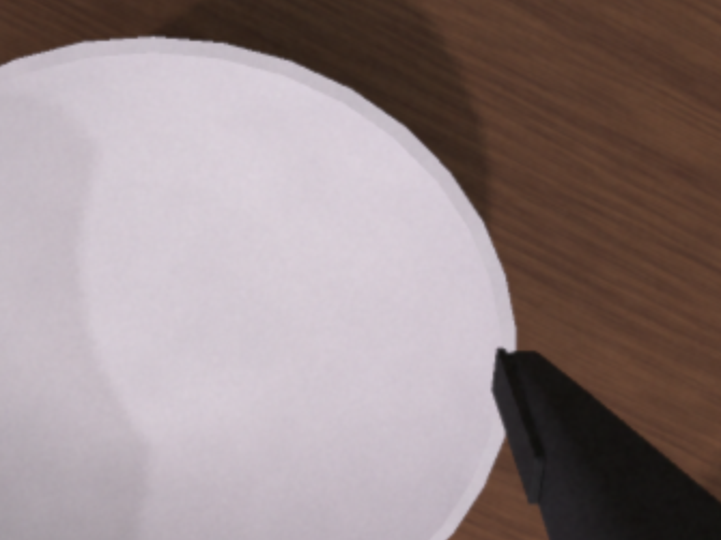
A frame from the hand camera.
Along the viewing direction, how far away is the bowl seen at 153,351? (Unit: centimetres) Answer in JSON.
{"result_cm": 31.5}
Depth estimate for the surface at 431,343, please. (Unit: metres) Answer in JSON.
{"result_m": 0.302}
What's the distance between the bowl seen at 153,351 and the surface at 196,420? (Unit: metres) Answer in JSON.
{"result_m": 0.021}
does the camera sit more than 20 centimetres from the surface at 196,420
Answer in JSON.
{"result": true}
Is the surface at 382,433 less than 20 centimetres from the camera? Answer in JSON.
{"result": false}
